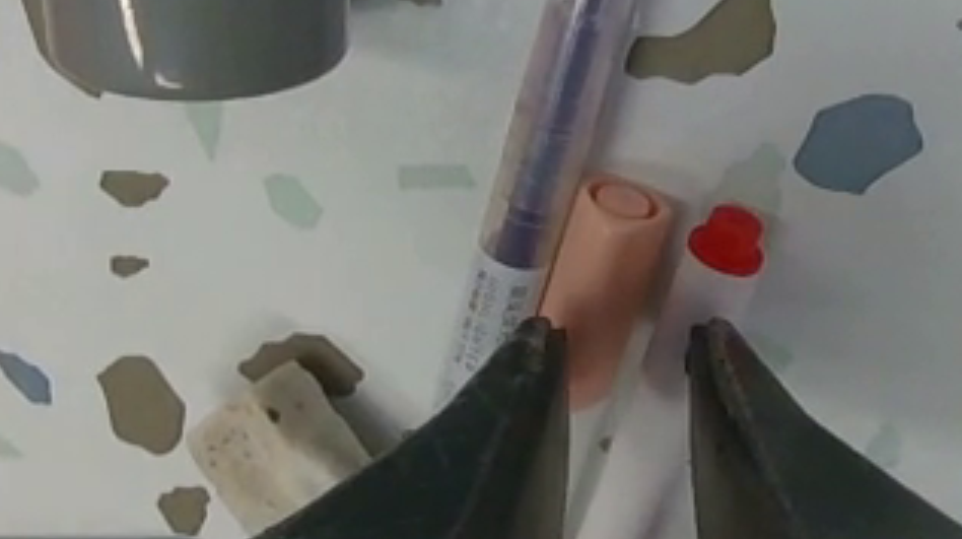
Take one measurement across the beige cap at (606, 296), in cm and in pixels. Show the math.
Actual span ≈ 1.2 cm
Edges: (550, 277), (639, 308)
Span in pixels = √((639 - 550)² + (308 - 277)²) = 94 px
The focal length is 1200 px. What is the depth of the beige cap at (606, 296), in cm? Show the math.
Depth = focal length × actual span / span in pixels = 1200 × 1.2 / 94 = 15.3 cm
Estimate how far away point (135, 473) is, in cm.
19.5
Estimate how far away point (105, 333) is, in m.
0.182
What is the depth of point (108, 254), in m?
0.175
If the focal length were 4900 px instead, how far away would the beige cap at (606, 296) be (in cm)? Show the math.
Depth = focal length × actual span / span in pixels = 4900 × 1.2 / 94 = 62.6 cm
